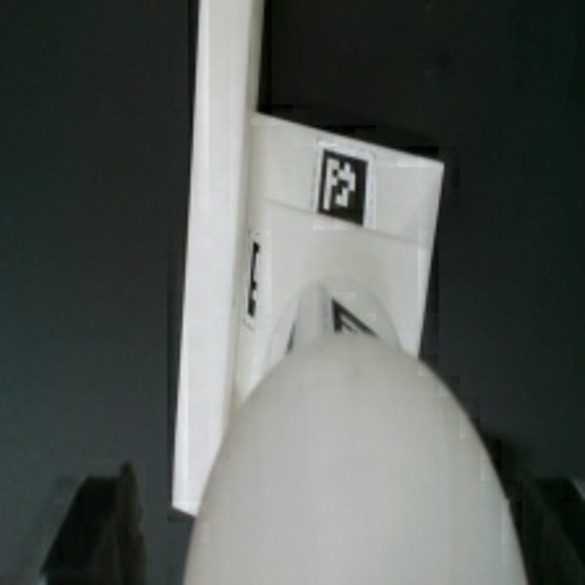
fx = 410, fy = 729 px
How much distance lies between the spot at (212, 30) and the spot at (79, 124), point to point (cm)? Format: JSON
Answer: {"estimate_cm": 8.3}
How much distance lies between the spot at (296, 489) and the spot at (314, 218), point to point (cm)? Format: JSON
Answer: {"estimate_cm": 7.8}
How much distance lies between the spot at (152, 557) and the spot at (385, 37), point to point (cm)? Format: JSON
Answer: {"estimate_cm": 19.2}
